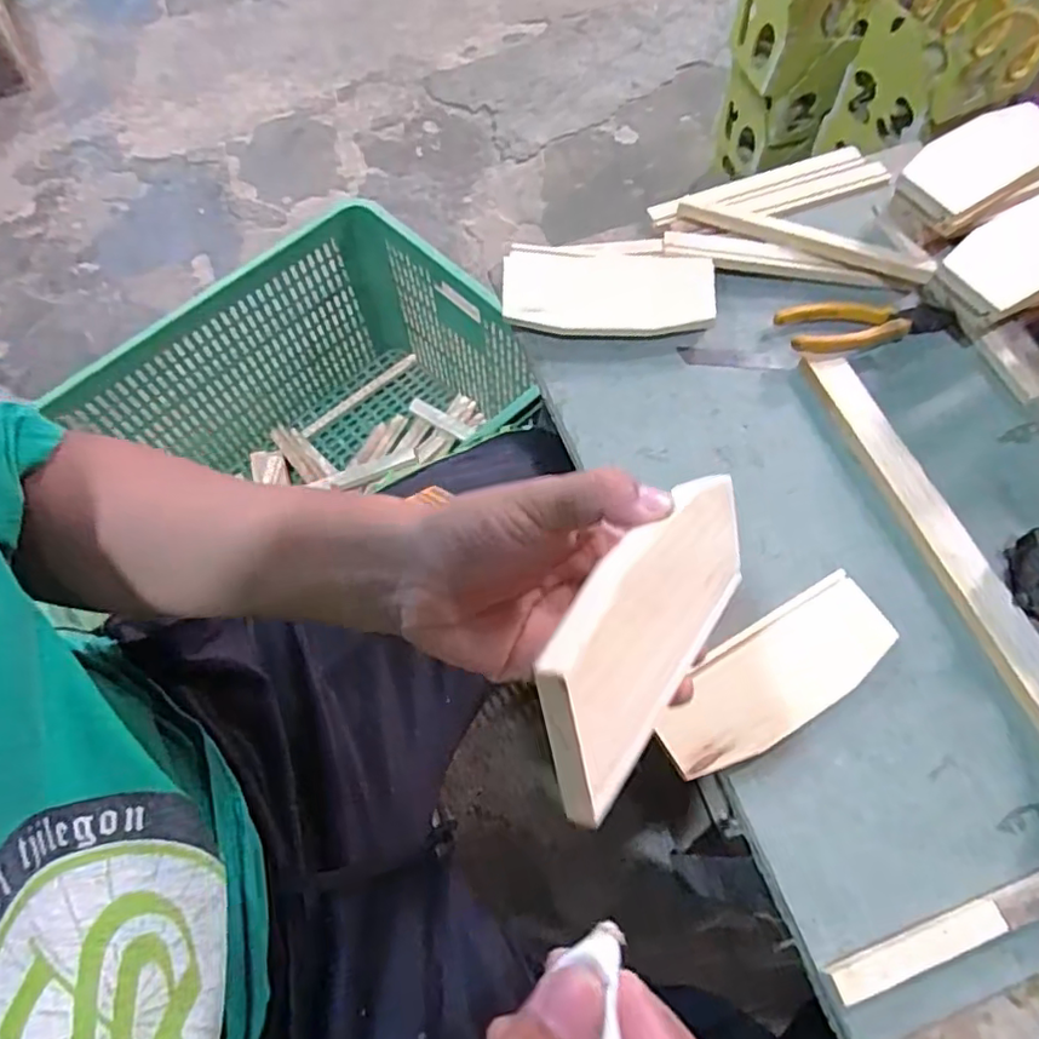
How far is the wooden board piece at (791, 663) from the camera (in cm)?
46.2
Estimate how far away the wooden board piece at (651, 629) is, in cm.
27.8
